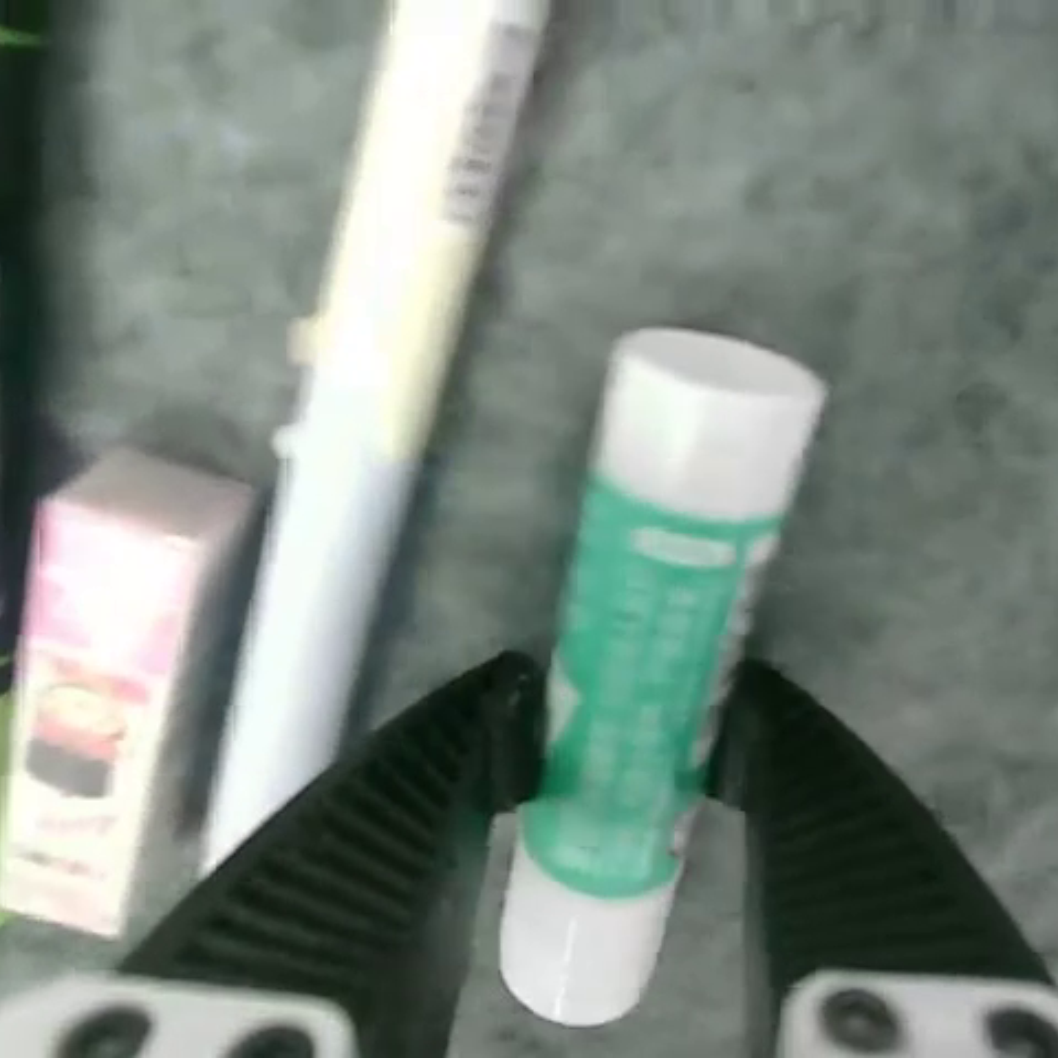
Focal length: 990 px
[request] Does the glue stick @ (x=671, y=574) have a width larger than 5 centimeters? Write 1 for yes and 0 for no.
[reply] 0
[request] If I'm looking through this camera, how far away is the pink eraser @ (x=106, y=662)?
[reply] Looking through the camera, the pink eraser @ (x=106, y=662) is about 10.6 centimeters away.
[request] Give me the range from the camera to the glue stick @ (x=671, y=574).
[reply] The z-distance from the camera to the glue stick @ (x=671, y=574) is 9.6 centimeters.
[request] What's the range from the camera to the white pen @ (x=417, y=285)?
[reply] The range from the camera to the white pen @ (x=417, y=285) is 9.0 centimeters.
